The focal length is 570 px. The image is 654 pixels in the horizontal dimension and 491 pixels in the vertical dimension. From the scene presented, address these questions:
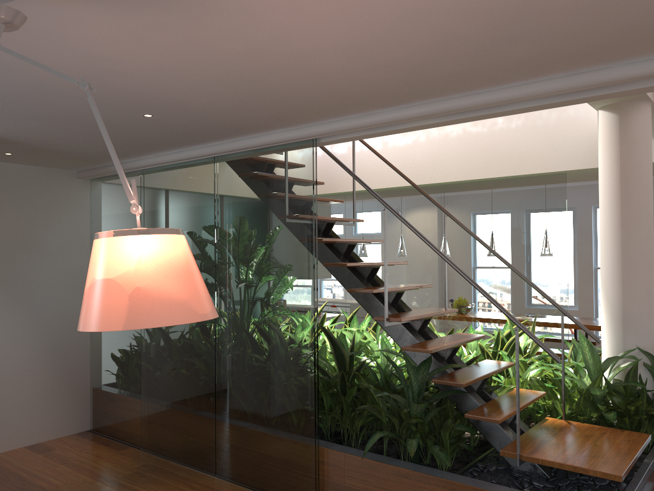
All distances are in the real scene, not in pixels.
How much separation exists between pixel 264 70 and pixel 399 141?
3581mm

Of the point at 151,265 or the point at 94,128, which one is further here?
the point at 94,128

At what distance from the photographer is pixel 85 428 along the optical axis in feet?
16.8

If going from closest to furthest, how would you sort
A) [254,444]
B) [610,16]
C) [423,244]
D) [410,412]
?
[610,16] < [410,412] < [254,444] < [423,244]

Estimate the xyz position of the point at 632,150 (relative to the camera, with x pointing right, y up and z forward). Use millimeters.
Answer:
(2024, 628, 3752)

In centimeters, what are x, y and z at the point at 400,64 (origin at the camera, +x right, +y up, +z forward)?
(30, 74, 233)

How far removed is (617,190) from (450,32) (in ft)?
7.78

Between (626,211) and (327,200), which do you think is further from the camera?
(327,200)

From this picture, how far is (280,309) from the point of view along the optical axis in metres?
3.65

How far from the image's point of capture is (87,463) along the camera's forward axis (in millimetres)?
4306

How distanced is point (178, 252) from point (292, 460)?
2.52 metres

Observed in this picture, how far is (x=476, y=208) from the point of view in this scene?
5.43 m

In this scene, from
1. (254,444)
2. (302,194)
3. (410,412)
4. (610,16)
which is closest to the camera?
(610,16)

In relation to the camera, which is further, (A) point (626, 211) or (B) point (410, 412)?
(A) point (626, 211)

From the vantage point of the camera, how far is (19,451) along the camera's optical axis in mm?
4587

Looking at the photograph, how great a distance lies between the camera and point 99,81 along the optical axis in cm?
252

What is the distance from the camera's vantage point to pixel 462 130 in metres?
5.38

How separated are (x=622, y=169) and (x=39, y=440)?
501 centimetres

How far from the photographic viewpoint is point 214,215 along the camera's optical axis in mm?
4061

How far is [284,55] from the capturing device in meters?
2.21

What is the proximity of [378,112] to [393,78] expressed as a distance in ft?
1.91

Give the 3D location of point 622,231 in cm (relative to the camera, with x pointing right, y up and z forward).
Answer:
(196, 10, 377)

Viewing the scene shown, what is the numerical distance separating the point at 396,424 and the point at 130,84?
2310mm
